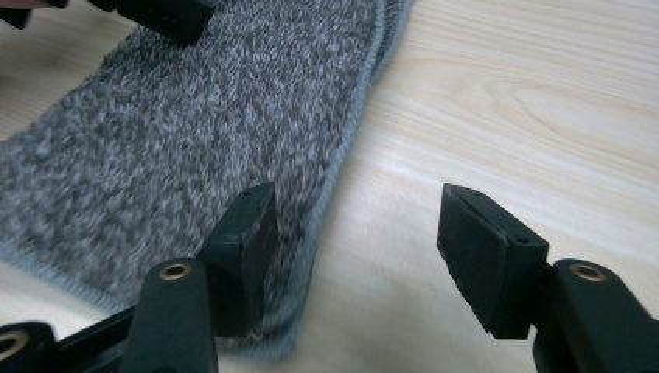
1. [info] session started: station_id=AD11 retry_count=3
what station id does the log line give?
the station id is AD11.
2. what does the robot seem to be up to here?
folding or moving a cloth
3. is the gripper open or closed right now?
it's open
4. Is the towel at 195,132 located more distant from the camera compared to the point at 115,327? Return a boolean.
True
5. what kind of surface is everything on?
it's a light surface with a wood grain look.
